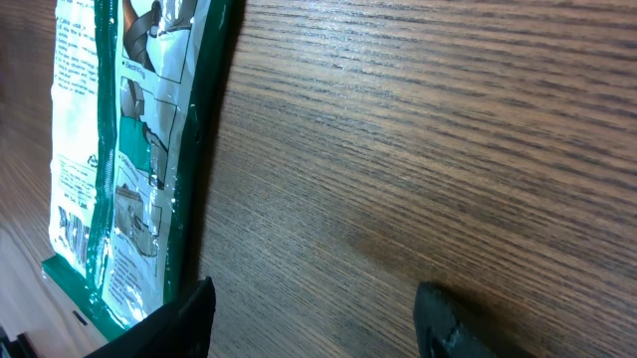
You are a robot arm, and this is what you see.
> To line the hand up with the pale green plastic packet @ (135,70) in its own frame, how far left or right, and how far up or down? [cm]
8.0 to the left; 5.6 up
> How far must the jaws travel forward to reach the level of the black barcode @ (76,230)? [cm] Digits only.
10.1
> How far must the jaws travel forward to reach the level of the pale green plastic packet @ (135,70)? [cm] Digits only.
7.7
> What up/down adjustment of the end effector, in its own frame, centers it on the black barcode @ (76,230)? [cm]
4.6 down
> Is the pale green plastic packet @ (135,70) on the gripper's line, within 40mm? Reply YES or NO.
NO
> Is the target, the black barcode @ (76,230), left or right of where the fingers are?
left
